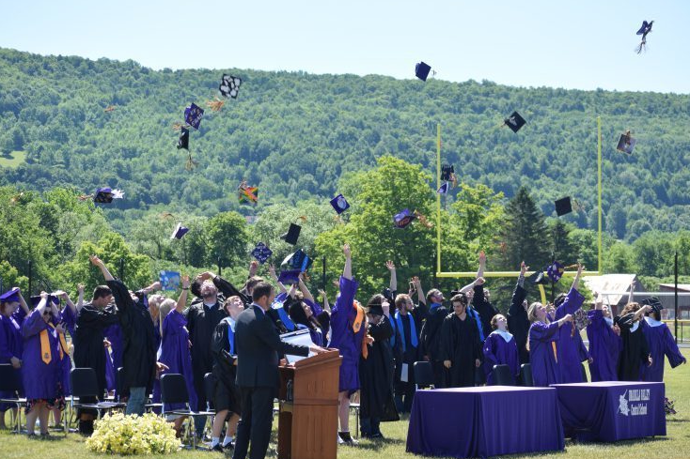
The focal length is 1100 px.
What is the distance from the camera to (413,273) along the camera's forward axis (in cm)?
5403

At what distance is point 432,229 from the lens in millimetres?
54785

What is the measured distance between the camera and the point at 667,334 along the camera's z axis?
694 inches

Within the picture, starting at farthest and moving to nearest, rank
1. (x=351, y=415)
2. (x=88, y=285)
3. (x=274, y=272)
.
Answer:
1. (x=88, y=285)
2. (x=351, y=415)
3. (x=274, y=272)

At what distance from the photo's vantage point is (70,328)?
50.8ft

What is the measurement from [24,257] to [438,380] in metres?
56.8

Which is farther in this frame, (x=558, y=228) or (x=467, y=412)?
(x=558, y=228)

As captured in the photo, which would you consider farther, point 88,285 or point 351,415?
point 88,285

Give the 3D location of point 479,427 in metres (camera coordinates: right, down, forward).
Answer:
(1.45, 2.13, 11.82)

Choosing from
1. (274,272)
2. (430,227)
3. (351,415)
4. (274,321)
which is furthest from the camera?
(430,227)

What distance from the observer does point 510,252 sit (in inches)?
2911

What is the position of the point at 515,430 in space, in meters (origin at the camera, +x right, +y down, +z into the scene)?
(1.92, 2.27, 12.41)

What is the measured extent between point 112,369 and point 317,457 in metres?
5.96

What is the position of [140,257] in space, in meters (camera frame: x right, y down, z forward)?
(-13.77, 1.90, 74.24)

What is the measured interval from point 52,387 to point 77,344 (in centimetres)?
94

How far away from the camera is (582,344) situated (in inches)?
639

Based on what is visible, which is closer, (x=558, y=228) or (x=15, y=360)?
(x=15, y=360)

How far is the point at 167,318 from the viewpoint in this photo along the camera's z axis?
13.5 meters

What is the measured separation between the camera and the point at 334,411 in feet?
35.2

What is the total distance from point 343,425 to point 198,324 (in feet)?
7.06

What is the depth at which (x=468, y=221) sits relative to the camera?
205 ft

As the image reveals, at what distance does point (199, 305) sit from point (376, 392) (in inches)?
99.8

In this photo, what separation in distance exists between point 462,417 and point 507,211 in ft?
219
